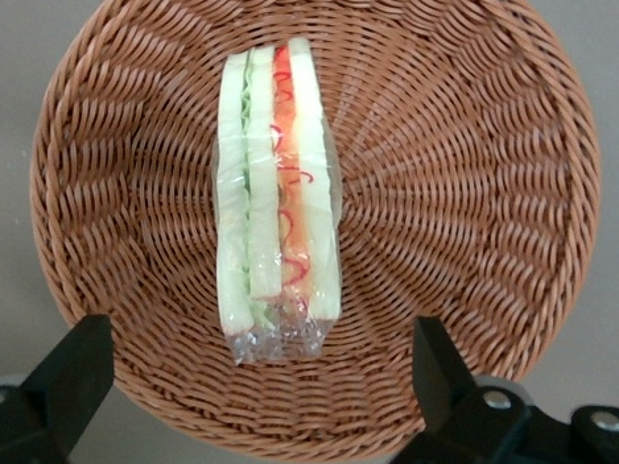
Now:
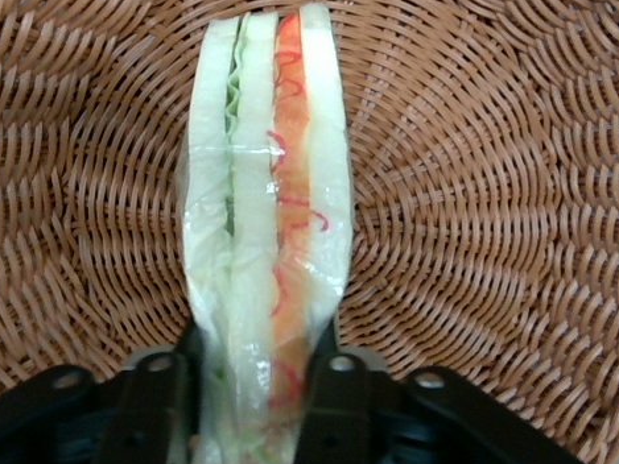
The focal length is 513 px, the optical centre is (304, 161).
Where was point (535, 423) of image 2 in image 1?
[491, 331]
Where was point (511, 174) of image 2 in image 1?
[455, 146]
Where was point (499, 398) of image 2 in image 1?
[466, 318]
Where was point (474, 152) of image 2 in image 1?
[425, 132]
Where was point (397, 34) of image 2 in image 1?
[361, 53]
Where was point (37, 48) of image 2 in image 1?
[110, 84]
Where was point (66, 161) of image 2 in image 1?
[129, 165]
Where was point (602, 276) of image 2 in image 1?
[528, 215]
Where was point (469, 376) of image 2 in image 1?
[443, 305]
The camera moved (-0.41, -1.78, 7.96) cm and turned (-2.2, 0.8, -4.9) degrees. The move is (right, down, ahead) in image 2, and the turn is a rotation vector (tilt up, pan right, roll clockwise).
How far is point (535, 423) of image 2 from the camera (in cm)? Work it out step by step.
In image 1: (491, 331)
Lens distortion: small
Without the rotation = (491, 331) rotated by (2.2, -0.8, 4.9) degrees = (467, 323)
Shift in y = 323 - 423 = -100 px
Pixels from centre = 323 - 161 = 162 px
Depth = (focal length × move down - pixels from centre × move ahead) / shift = (513 × (-1.78) - 162 × 7.96) / (-100) = (-913.14 - 1289.52) / (-100) = -2202.66 / (-100) = 22.0 cm
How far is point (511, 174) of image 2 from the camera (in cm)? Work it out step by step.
In image 1: (455, 146)
Lens distortion: small
Without the rotation = (455, 146) rotated by (2.2, -0.8, 4.9) degrees = (449, 139)
Shift in x = 449 - 511 = -62 px
Pixels from centre = 449 - 304 = 145 px
Depth = (focal length × move right - pixels from centre × move ahead) / shift = (513 × (-0.41) - 145 × 7.96) / (-62) = (-210.33 - 1154.2) / (-62) = -1364.53 / (-62) = 22.0 cm
